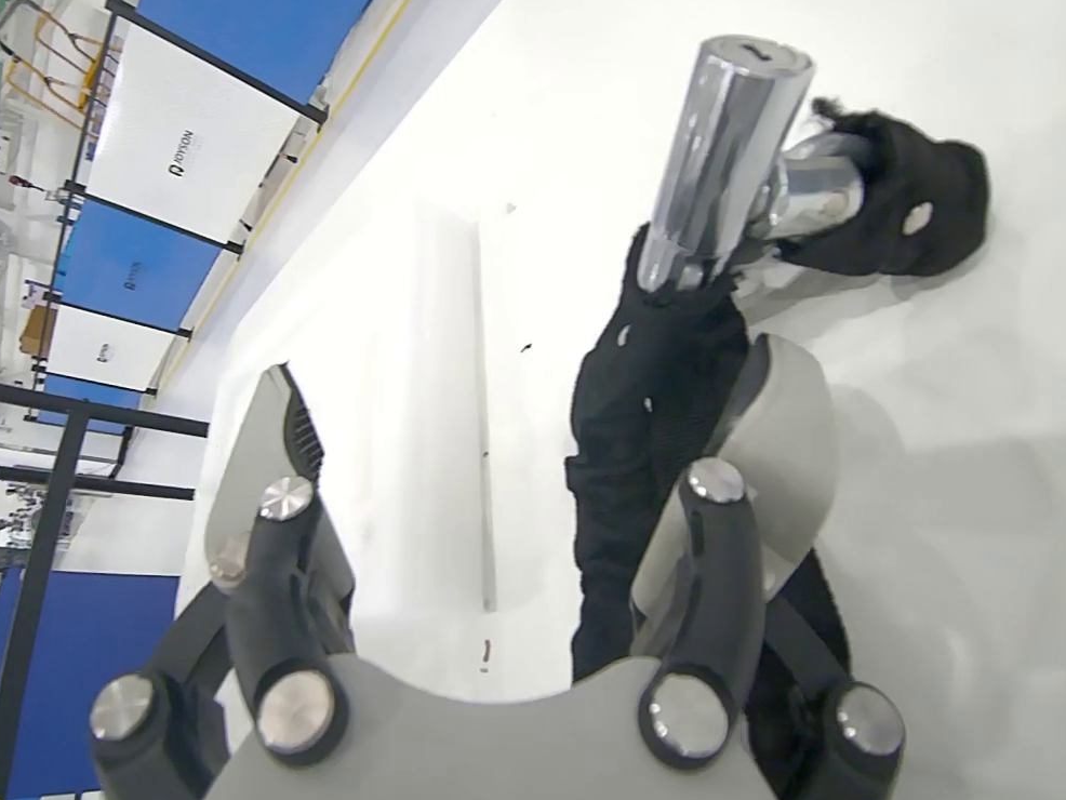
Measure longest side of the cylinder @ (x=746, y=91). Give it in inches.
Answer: 1.9 inches
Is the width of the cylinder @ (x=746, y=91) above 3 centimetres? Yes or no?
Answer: no
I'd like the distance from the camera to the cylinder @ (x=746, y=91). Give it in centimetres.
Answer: 8.2 centimetres
